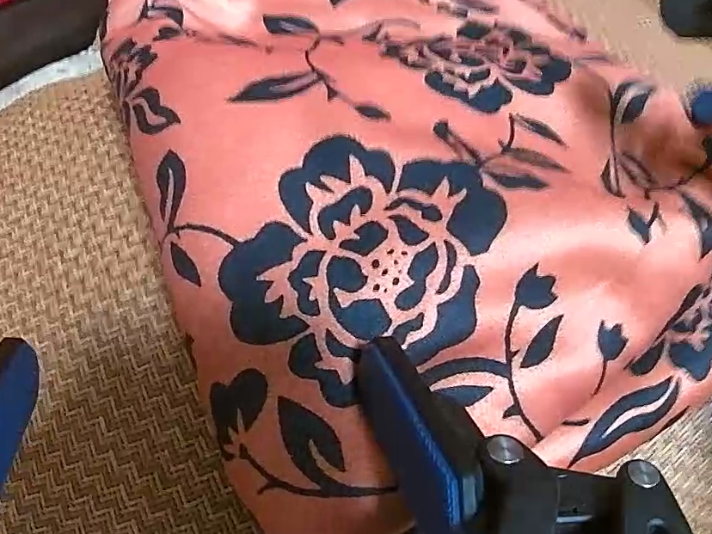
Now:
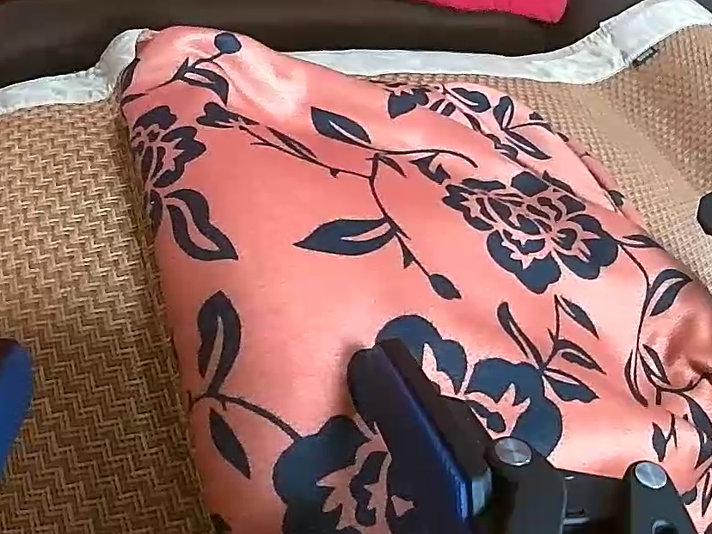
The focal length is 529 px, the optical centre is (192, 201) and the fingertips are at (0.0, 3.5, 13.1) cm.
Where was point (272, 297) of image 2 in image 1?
[207, 142]
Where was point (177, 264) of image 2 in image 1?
[141, 144]
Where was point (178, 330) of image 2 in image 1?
[148, 198]
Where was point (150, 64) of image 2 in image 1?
[119, 14]
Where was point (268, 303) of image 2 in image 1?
[205, 147]
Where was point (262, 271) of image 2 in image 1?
[199, 125]
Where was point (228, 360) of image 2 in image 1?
[178, 198]
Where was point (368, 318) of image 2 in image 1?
[295, 144]
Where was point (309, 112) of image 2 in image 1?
[261, 19]
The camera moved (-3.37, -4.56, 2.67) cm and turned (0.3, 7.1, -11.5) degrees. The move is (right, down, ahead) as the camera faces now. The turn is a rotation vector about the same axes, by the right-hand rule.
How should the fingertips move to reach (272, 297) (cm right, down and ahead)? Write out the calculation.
In image 1: (207, 142)
Lens distortion: small
Without the rotation = (207, 142) rotated by (-0.3, -7.1, 11.5) degrees = (153, 142)
Parallax in y = 142 - 297 = -155 px
Pixels from centre = 142 - 201 = -59 px
Depth = (focal length * move down - pixels from centre * move ahead) / parallax = (529 * (-4.56) - (-59) * 2.67) / (-155) = (-2412.24 - (-157.53)) / (-155) = -2254.71 / (-155) = 14.5 cm
Right of the camera = (x - centre x) * depth / focal length = (272 - 192) * 14.5 / 529 = 2.2 cm
Down from the camera = (y - centre y) * depth / focal length = (297 - 201) * 14.5 / 529 = 2.6 cm
Offset = (right, down, depth) - fingertips = (2.2, 2.6, 14.5) - (0.0, 3.5, 13.1) = (2.2, -0.9, 1.4) cm
Would the fingertips close on that exact spot? no
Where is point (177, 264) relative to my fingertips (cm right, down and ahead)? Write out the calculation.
In image 1: (141, 144)
Lens distortion: small
Without the rotation = (141, 144) rotated by (-0.3, -7.1, 11.5) degrees = (87, 130)
Parallax in y = 130 - 264 = -134 px
Pixels from centre = 130 - 201 = -71 px
Depth = (focal length * move down - pixels from centre * move ahead) / parallax = (529 * (-4.56) - (-71) * 2.67) / (-134) = (-2412.24 - (-189.57)) / (-134) = -2222.67 / (-134) = 16.6 cm
Right of the camera = (x - centre x) * depth / focal length = (177 - 192) * 16.6 / 529 = -0.5 cm
Down from the camera = (y - centre y) * depth / focal length = (264 - 201) * 16.6 / 529 = 2.0 cm
Offset = (right, down, depth) - fingertips = (-0.5, 2.0, 16.6) - (0.0, 3.5, 13.1) = (-0.5, -1.5, 3.5) cm
Would the fingertips close on that exact spot? no
